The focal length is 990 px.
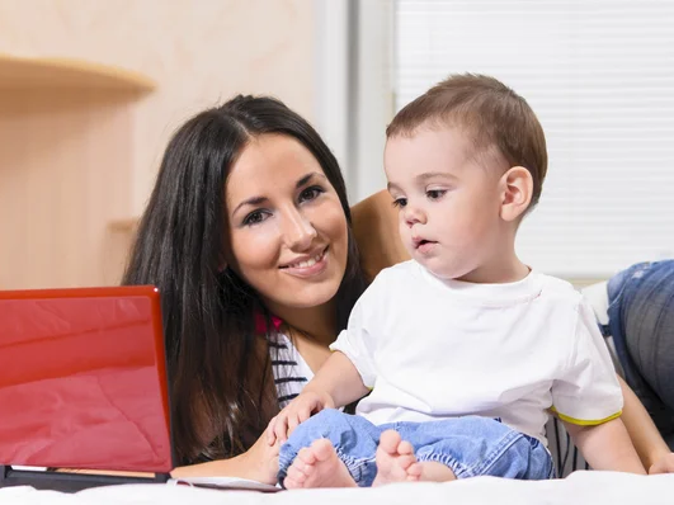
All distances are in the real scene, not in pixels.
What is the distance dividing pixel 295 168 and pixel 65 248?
151 centimetres

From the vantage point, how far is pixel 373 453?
105 centimetres

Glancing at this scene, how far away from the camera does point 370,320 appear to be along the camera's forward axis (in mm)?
1250

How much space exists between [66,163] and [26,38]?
14.8 inches

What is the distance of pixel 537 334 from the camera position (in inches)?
45.2

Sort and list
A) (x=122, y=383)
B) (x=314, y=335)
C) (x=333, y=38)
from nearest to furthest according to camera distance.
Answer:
(x=122, y=383) < (x=314, y=335) < (x=333, y=38)

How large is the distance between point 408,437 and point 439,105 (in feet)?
1.24

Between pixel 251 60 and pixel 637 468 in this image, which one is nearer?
pixel 637 468

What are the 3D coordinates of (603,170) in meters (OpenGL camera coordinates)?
(0.74, 0.23, -2.73)

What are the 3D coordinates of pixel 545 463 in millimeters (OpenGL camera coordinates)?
(236, -240, -1121)

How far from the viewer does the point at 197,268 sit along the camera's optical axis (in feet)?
4.80

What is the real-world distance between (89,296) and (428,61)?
1.96 metres

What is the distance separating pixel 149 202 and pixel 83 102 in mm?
1317

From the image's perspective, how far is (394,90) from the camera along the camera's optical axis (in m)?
2.82

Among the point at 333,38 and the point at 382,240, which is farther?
the point at 333,38

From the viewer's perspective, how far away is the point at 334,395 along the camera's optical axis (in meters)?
1.26

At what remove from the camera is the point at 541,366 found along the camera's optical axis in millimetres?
1135

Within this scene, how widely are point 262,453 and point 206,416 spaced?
1.01 ft

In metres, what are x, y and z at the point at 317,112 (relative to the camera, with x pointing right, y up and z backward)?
(-0.05, 0.38, -2.71)

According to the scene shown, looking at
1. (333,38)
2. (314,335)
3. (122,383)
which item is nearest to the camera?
(122,383)

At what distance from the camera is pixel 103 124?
2.78 m

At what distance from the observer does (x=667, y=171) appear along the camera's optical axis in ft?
8.93
